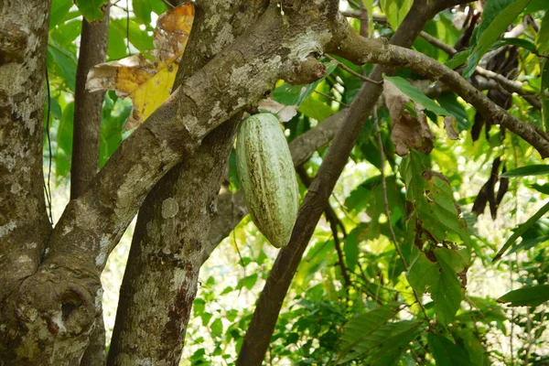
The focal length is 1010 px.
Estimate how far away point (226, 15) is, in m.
1.211
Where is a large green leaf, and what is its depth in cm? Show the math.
Location: (432, 200)
Endpoints: (406, 156), (466, 244)
Span in the image = sqrt((466 - 406)**2 + (244 - 156)**2) = 107 px
Actual span ~ 14.8 cm
Depth = focal length * actual span / span in the image = 1010 * 14.8 / 107 = 139.7 cm
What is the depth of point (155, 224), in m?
1.209
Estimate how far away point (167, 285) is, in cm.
121.2
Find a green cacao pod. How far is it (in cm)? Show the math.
Location: (267, 177)
Endpoints: (255, 114), (281, 247)
Span in the image = sqrt((281 - 255)**2 + (247 - 114)**2) = 136 px
Actual span ~ 16.1 cm
Depth = focal length * actual span / span in the image = 1010 * 16.1 / 136 = 119.6 cm
